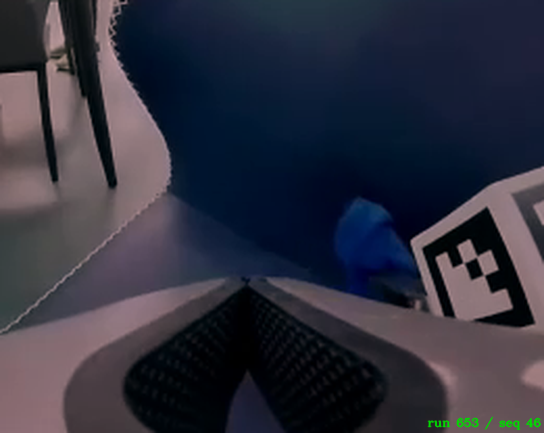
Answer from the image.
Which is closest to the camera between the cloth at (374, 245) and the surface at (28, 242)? Of the two, the cloth at (374, 245) and the surface at (28, 242), the one nearest the camera is the cloth at (374, 245).
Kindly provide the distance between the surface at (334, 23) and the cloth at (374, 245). Taking depth into account, the surface at (334, 23) and the cloth at (374, 245) are 0.181m apart.
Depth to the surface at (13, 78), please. The distance between the lens and the surface at (13, 78) is 1.141m.
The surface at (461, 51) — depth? The surface at (461, 51) appears at a camera distance of 0.196m.
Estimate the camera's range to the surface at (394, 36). Relative to the camera, the surface at (394, 36) sits at a depth of 0.204m.
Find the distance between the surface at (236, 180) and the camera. Seen from the camera, the surface at (236, 180) lies at a depth of 0.310m.
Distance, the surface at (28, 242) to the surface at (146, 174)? Taking depth into account, the surface at (28, 242) and the surface at (146, 174) are 0.413m apart.
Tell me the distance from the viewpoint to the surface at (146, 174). From where the picture was taken, the surface at (146, 174) is about 0.964m away.
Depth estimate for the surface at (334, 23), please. The photo places the surface at (334, 23) at a depth of 0.210m.
